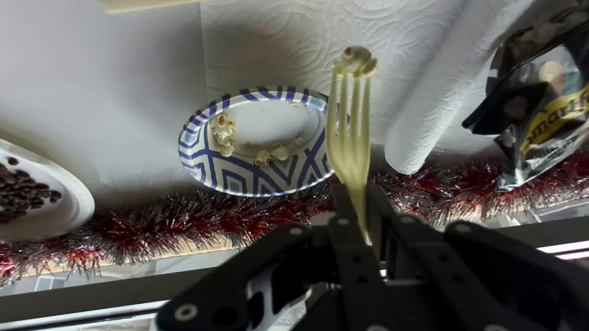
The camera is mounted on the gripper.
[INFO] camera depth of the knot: not in this picture
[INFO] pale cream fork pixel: column 349, row 142
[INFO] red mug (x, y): not in view
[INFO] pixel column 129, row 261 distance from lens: 41 cm
